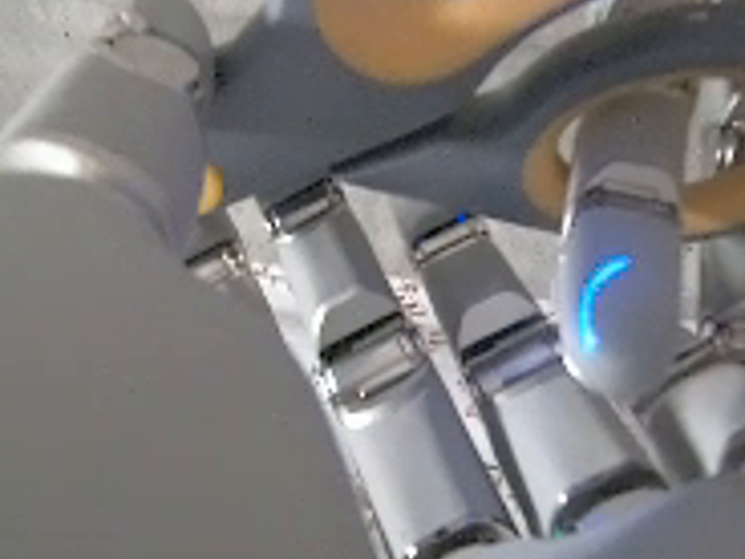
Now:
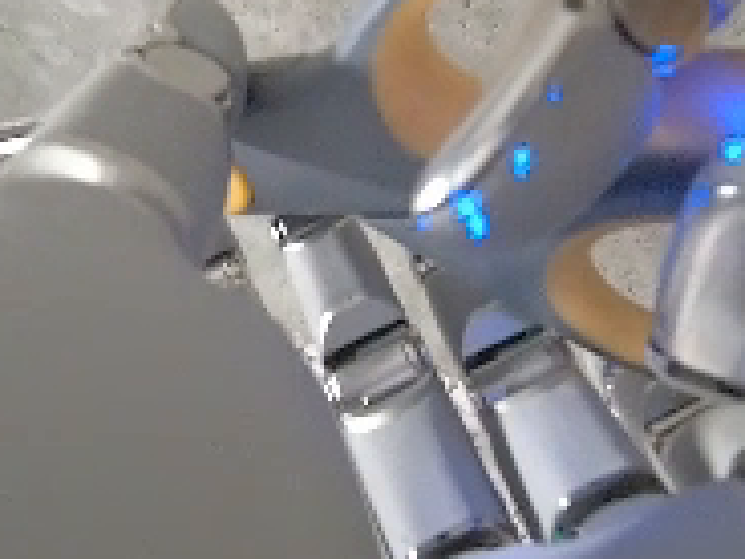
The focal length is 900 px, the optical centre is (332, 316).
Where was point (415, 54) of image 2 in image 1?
moved
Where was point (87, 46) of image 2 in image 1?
out of view
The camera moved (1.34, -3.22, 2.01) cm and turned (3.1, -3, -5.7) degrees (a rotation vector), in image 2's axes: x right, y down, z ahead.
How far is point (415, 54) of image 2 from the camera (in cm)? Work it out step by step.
Match in image 1: it moved, so can't triangulate
Estimated depth ≈ 13.4 cm
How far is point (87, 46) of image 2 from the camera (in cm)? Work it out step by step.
Match in image 1: out of view, so can't triangulate
Estimated depth ≈ 111.1 cm
